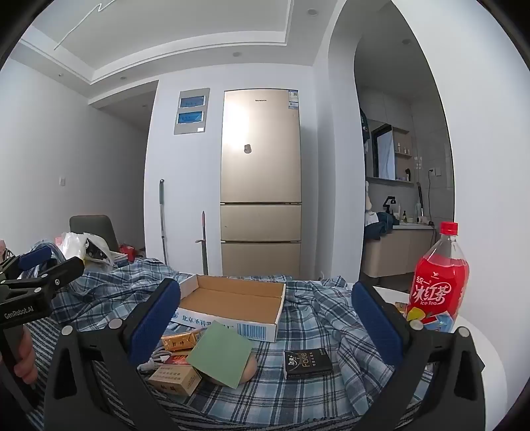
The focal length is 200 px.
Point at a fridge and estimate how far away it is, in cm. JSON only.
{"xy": [260, 153], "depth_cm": 126.4}
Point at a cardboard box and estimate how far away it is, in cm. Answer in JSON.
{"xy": [172, 379], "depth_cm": 15.7}
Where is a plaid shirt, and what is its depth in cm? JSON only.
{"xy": [319, 316], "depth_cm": 36.4}
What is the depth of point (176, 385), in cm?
14.9
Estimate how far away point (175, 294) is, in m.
0.10
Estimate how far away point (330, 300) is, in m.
0.38
